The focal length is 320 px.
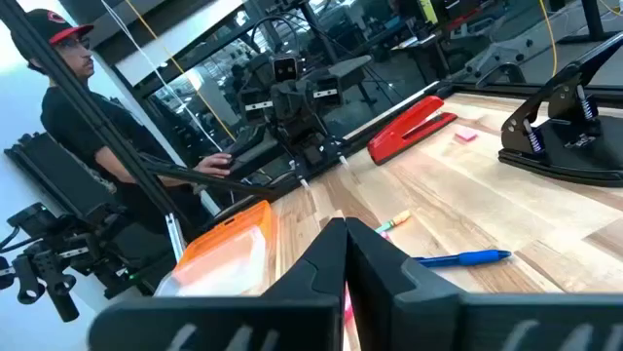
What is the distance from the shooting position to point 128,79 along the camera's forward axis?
3.456 m

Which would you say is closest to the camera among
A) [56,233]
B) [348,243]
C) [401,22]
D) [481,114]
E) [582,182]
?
[348,243]

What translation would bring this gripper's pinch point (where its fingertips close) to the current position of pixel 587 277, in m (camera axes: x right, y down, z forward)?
(0.193, 0.059, 0.126)

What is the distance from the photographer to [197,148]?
3726 millimetres

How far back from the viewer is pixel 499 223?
326mm

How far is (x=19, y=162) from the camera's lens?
261.3cm

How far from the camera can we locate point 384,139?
1.980ft

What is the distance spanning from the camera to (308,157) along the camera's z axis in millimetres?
750

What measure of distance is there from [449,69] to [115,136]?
143.02 inches

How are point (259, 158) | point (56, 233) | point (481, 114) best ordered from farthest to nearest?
point (259, 158) > point (56, 233) > point (481, 114)

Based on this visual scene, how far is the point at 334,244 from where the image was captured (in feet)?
0.268

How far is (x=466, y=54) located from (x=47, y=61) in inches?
151.09

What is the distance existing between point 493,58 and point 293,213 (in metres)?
3.628

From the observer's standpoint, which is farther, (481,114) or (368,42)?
(368,42)

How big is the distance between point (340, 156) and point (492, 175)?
0.379m

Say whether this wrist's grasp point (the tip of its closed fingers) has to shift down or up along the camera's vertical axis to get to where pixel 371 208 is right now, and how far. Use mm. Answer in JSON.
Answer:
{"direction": "down", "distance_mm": 33}

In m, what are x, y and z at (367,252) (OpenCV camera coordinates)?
(0.012, 0.019, 0.077)

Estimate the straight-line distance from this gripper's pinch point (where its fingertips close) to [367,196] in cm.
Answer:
42.6

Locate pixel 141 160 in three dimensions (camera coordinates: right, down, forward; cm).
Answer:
(-39.6, -3.3, 70.5)

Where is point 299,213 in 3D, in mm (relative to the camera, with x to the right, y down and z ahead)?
(-36, 75, 622)

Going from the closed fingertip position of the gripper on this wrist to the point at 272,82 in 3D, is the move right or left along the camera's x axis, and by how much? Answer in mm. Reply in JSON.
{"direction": "left", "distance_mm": 98}

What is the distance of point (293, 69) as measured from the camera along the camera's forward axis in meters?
0.592

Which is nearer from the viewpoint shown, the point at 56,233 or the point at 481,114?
the point at 481,114

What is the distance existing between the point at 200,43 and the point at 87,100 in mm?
3158

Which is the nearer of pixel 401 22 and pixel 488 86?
pixel 488 86

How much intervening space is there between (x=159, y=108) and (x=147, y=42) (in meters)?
0.703

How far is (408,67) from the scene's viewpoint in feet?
11.722
